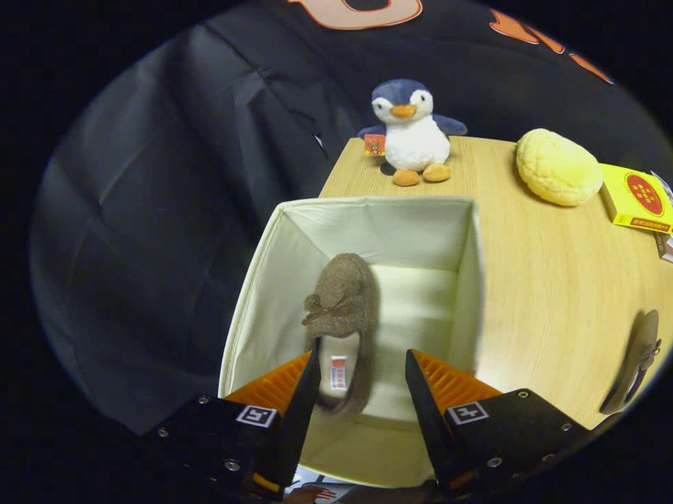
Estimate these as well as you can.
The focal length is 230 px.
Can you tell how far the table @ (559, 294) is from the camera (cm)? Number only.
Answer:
21.1
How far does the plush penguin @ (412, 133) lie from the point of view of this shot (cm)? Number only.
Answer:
32.8
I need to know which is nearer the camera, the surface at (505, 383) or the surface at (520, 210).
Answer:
surface at (505, 383)
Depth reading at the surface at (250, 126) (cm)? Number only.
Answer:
60.5
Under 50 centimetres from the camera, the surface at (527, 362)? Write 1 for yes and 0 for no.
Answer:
1
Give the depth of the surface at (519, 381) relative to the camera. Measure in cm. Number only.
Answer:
18.3
